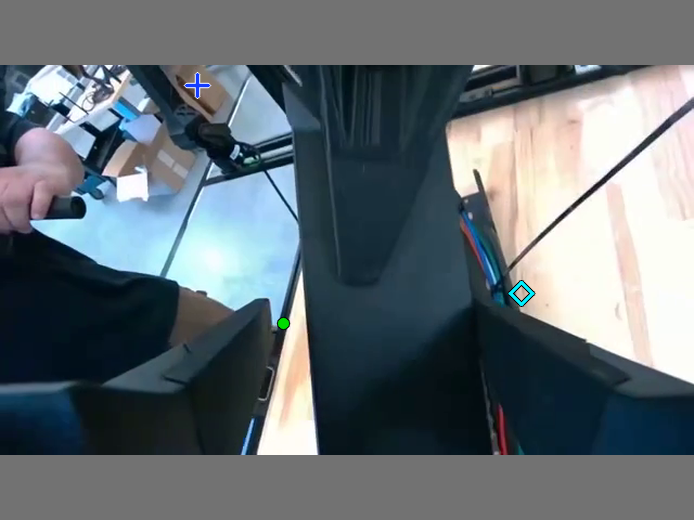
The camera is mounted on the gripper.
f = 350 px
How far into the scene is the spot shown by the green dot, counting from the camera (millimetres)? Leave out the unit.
547
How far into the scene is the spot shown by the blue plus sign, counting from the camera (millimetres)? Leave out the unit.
2880
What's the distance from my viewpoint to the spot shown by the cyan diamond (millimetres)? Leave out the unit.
391
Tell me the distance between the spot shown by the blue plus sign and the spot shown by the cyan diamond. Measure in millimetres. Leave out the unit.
3207
